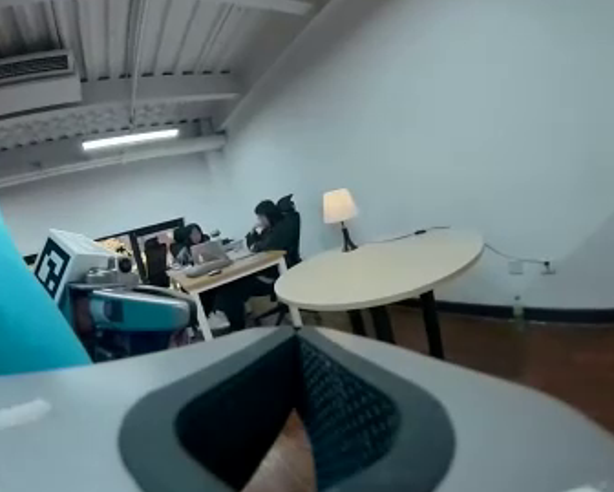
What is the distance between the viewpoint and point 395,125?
6.703 ft

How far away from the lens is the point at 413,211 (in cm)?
216.5

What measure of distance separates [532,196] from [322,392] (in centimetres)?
190.4

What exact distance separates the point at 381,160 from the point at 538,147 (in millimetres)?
1253

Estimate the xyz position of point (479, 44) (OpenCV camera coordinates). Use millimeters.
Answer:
(1130, -1215, 1284)

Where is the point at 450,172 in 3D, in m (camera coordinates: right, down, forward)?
(1.035, -0.488, 1.802)

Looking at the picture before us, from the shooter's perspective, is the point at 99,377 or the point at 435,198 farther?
the point at 435,198

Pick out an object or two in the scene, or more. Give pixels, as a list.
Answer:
- lamp (340, 209)

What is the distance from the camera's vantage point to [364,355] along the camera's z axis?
0.306ft

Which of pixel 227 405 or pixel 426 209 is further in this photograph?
pixel 426 209

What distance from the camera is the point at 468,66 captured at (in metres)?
1.405

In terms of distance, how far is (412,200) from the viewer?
7.059 ft

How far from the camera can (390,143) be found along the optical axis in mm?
2151

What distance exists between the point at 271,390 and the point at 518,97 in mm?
1936

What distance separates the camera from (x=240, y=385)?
83 mm

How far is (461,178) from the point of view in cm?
174.9

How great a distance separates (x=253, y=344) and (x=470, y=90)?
6.663 ft
